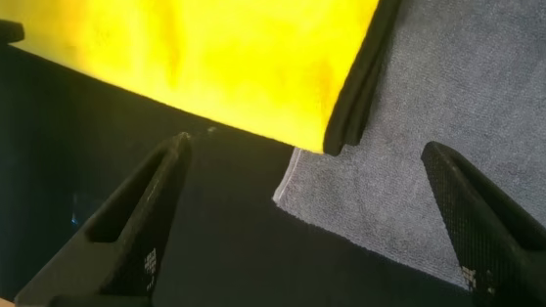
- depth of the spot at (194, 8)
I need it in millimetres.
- 224 millimetres
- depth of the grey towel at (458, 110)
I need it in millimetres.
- 203 millimetres
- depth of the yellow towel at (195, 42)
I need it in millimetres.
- 227 millimetres
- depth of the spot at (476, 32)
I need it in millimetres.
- 192 millimetres
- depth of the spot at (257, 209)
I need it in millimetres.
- 261 millimetres
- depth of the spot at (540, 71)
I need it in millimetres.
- 187 millimetres
